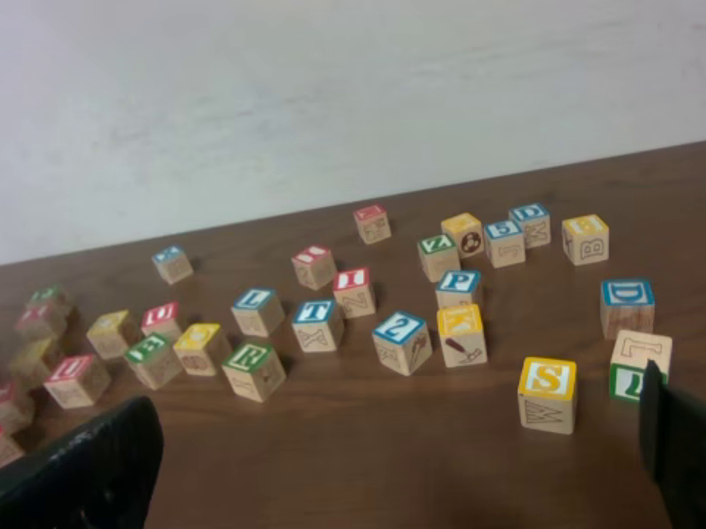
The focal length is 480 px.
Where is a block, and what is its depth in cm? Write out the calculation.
Position in the image: (547, 396)
Endpoints: (543, 430), (552, 358)
Span in the image = sqrt((552 - 543)^2 + (430 - 358)^2) = 73 px
Physical span: about 4.2 cm
Distance = focal length * physical span / span in the image = 480 * 4.2 / 73 = 27.6 cm
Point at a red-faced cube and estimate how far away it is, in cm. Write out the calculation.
Position in the image: (355, 294)
Endpoints: (349, 270), (358, 317)
Span in the image = sqrt((358 - 349)^2 + (317 - 270)^2) = 48 px
Physical span: about 4.1 cm
Distance = focal length * physical span / span in the image = 480 * 4.1 / 48 = 41.0 cm
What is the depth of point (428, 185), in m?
0.622
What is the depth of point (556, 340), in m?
0.344
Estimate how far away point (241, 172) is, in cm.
62.4
